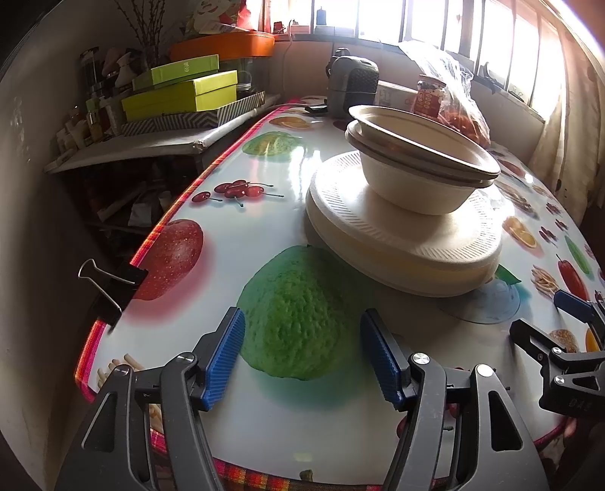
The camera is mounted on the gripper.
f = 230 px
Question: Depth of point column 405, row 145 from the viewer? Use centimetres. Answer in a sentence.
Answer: In this image, the depth of point column 405, row 145 is roughly 11.4cm.

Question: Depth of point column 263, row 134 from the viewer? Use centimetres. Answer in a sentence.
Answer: The distance between the lens and point column 263, row 134 is 31.3cm.

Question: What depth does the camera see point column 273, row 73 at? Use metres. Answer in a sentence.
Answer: Point column 273, row 73 has a depth from the camera of 0.581m.

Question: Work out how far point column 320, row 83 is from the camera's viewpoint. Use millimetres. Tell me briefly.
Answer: Point column 320, row 83 sits 596mm from the camera.

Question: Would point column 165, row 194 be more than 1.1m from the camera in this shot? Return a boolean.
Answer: False

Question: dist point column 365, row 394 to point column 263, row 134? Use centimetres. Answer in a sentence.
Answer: The distance of point column 365, row 394 from point column 263, row 134 is about 34.1cm.

